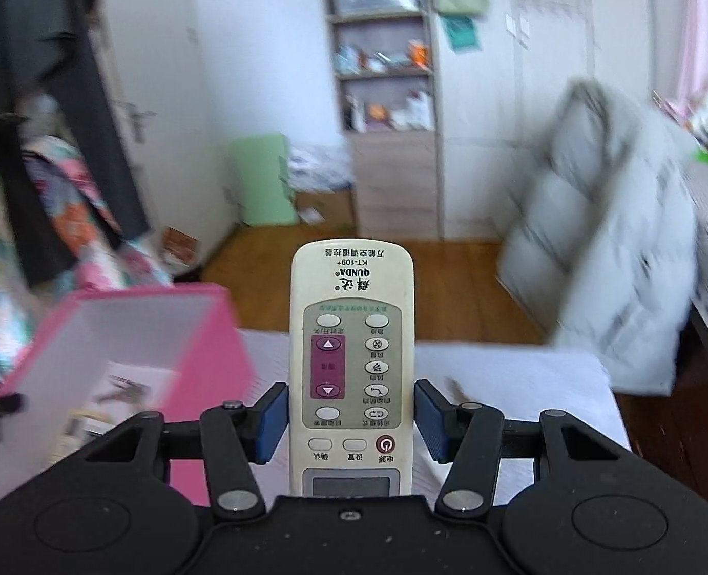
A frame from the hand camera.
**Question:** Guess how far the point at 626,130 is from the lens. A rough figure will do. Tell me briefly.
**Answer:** Its depth is about 0.5 m.

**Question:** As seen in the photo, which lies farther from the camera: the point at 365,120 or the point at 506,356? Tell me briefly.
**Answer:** the point at 365,120

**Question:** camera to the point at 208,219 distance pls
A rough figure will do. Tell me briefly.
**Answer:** Around 2.1 m.

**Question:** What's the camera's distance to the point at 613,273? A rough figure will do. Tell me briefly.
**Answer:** Around 0.6 m.

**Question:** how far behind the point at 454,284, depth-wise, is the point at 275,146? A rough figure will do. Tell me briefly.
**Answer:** It's 0.5 m farther away.

